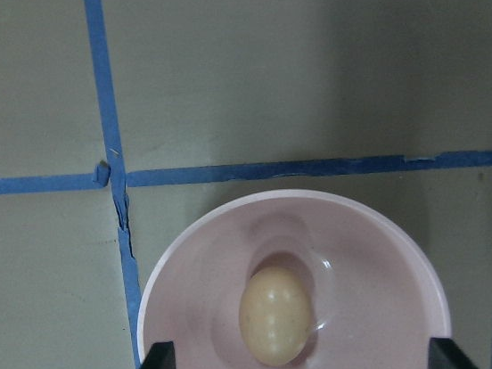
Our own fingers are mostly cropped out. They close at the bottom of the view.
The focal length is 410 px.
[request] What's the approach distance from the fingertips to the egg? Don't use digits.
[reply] Seven centimetres
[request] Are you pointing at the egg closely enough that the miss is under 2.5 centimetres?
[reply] Yes
